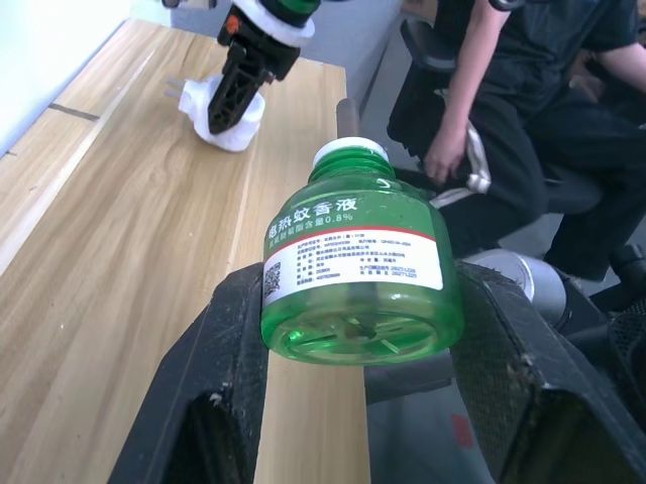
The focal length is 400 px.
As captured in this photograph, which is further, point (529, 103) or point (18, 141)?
point (529, 103)

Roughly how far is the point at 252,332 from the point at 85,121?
36.7cm

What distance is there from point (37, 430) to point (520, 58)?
1009 mm

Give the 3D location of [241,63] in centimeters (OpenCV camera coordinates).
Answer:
(-5.8, -12.7, 28.1)

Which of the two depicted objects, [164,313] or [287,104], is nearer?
[164,313]

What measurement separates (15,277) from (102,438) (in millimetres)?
119

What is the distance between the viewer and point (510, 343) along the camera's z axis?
0.06 meters

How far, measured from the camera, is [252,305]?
7.6 cm

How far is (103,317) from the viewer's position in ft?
0.82

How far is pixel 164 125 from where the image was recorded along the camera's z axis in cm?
38.1

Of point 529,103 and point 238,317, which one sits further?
point 529,103

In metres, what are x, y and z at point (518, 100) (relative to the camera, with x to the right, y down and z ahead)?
(0.437, -0.317, 0.883)

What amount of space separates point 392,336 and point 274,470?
18.6cm

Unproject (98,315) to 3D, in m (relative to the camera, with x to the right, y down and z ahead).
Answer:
(-0.143, 0.047, 0.249)

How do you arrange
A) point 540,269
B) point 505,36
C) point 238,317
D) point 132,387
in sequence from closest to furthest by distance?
point 238,317 → point 132,387 → point 540,269 → point 505,36

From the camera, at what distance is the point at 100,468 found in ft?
0.67

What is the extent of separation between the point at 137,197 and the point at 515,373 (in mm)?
318

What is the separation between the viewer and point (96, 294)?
0.26 meters

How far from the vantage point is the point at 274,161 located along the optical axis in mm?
388

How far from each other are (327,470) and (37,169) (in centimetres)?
30.3

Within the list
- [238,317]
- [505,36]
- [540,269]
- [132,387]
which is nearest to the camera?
[238,317]

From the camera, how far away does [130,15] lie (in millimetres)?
511

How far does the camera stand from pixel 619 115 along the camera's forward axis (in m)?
0.93
